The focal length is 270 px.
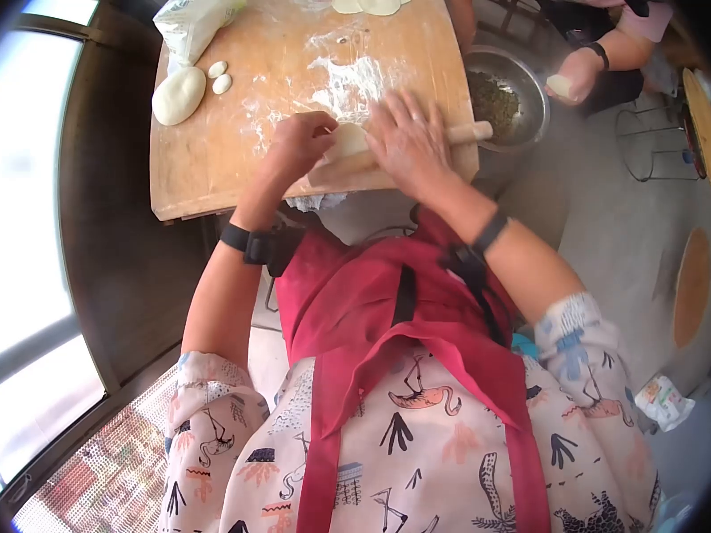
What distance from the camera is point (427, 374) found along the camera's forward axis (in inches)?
8.33

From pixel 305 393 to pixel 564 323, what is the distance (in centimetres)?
25.6

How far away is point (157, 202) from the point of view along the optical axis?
0.44 meters

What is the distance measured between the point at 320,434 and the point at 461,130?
385 millimetres

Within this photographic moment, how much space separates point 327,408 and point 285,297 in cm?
29.4

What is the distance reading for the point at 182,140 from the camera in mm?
403

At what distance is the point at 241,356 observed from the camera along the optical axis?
290 mm

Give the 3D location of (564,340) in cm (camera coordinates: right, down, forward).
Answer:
(19.4, 6.7, 19.1)

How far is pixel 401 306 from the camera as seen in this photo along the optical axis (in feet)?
1.13

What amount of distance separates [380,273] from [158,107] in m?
0.53

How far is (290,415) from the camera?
0.20m

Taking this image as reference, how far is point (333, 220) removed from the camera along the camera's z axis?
37.77 inches

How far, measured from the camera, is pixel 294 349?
0.41 meters

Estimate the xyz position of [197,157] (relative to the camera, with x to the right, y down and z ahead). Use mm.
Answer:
(-284, -200, 407)

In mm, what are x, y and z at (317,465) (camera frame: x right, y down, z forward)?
(-25, 132, 145)

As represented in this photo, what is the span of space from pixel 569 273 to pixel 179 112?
2.093ft

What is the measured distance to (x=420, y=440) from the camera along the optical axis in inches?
6.56
